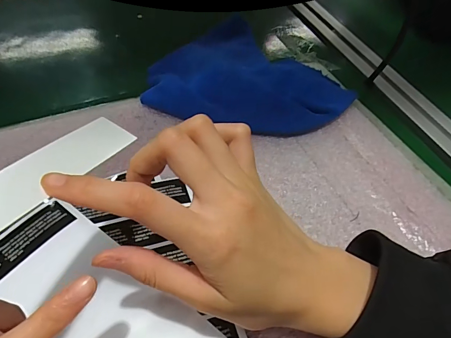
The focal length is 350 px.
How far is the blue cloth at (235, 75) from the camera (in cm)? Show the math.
Opposite edges: (156, 62), (352, 103)
Real size ≈ 20.8 cm
Size in pixels = sqrt((352 - 156)^2 + (103 - 62)^2) = 200 px
Depth = focal length * real size / size in pixels = 350 * 20.8 / 200 = 36.4 cm
